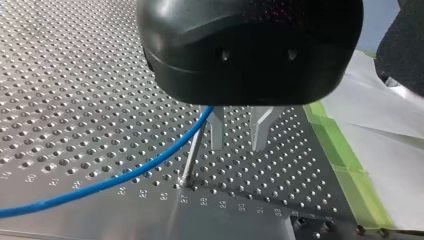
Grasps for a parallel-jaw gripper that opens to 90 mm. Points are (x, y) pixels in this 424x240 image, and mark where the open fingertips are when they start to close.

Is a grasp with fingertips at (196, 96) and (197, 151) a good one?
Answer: No

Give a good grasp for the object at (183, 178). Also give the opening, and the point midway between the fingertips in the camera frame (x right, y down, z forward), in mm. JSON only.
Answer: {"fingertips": [[196, 90], [201, 160]], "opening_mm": 89, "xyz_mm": [-13, -7, 238]}

